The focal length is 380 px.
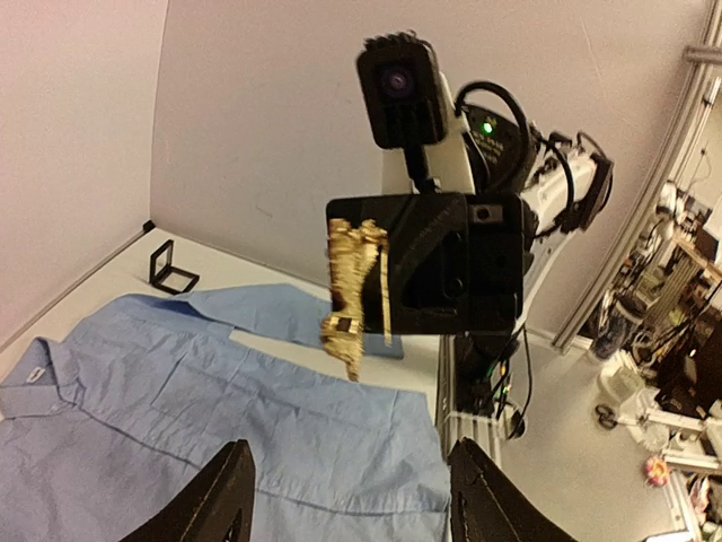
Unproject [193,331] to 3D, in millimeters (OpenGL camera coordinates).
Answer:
(-269, -115, -614)

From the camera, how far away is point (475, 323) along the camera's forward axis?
175 millimetres

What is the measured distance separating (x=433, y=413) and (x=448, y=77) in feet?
1.915

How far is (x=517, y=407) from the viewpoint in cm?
63.3

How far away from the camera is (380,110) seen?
0.552 ft

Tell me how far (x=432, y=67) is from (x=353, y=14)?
565 millimetres

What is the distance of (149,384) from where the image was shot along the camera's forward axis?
502 millimetres

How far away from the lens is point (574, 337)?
82.9 centimetres

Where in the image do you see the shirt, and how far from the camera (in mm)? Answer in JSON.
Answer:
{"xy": [169, 413], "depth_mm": 474}

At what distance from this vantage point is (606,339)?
774mm

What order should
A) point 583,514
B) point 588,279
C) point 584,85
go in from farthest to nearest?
point 588,279 > point 584,85 > point 583,514

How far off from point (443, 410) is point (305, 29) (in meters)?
0.723

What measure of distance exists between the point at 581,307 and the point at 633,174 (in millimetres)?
317

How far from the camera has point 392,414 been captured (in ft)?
1.901

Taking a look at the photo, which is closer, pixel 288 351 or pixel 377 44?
pixel 377 44

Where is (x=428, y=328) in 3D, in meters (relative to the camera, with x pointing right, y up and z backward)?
(0.034, -0.028, -0.166)

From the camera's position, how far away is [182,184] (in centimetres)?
82.7

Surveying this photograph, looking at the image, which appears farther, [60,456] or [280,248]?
[280,248]

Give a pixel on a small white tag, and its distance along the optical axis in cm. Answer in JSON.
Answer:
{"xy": [33, 373], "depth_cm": 43.4}
